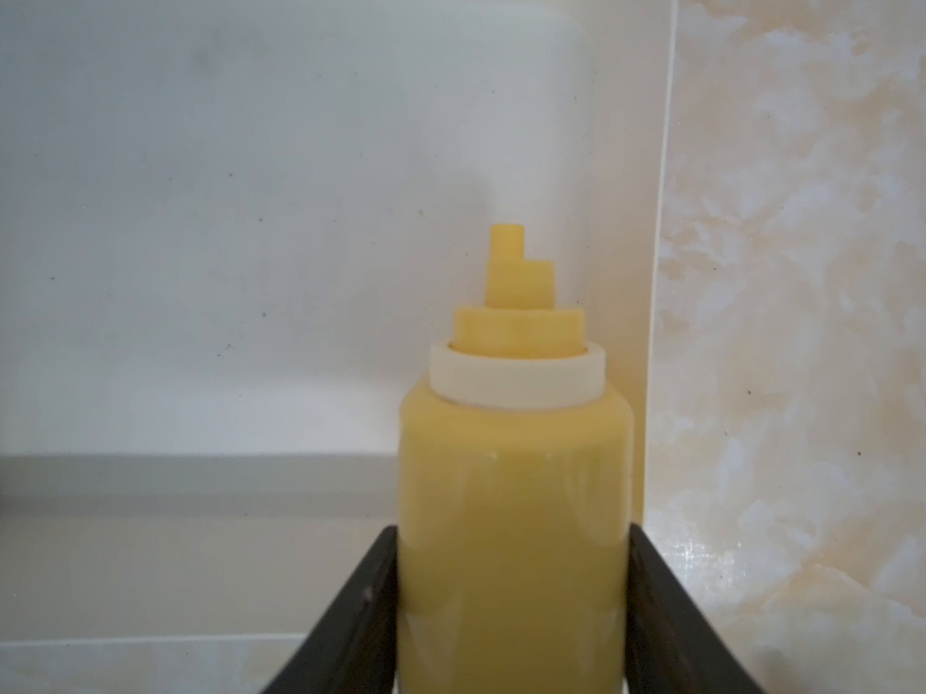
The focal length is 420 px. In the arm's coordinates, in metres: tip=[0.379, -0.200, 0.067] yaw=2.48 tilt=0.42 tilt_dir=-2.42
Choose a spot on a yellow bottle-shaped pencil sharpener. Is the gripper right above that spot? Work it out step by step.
Yellow bottle-shaped pencil sharpener: pixel (513, 499)
Going straight down, the gripper lands at: (514, 550)
Error right in the image ≈ -0.003 m
Error up in the image ≈ 0.025 m
Image right, in the arm's axes = (cos(yaw), sin(yaw)) = (cos(2.48), sin(2.48)) = (-0.789, 0.614)
Image up, in the arm's axes = (-sin(yaw), cos(yaw)) = (-0.614, -0.789)
Move = error right · image right + error up · image up = -0.003 · (-0.789, 0.614) + 0.025 · (-0.614, -0.789) = (-0.013, -0.022) m
Target = tip + move = (0.379, -0.200) + (-0.013, -0.022) = (0.366, -0.222) m
Length of the move = √((-0.013)² + (-0.022)²) = 0.026 m
Lined up (within 0.02 m)? 0.026 ≥ 0.02, so no
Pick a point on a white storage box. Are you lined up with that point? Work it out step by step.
White storage box: pixel (242, 173)
Going straight down, the gripper lands at: (514, 550)
Error right in the image ≈ -0.084 m
Error up in the image ≈ 0.090 m
Image right, in the arm's axes = (cos(yaw), sin(yaw)) = (cos(2.48), sin(2.48)) = (-0.789, 0.614)
Image up, in the arm's axes = (-sin(yaw), cos(yaw)) = (-0.614, -0.789)
Move = error right · image right + error up · image up = -0.084 · (-0.789, 0.614) + 0.090 · (-0.614, -0.789) = (0.011, -0.123) m
Target = tip + move = (0.379, -0.200) + (0.011, -0.123) = (0.390, -0.323) m
Length of the move = √(0.011² + (-0.123)²) = 0.123 m
Lined up (within 0.02 m)? 0.123 ≥ 0.02, so no
